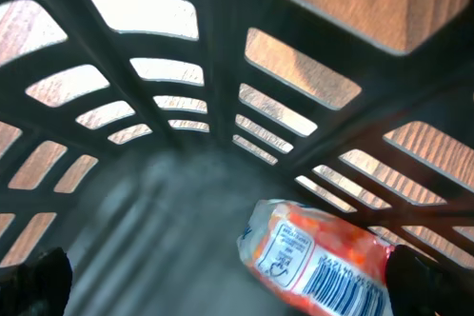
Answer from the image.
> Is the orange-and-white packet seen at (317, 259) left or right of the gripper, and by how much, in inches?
right by 1.1 in
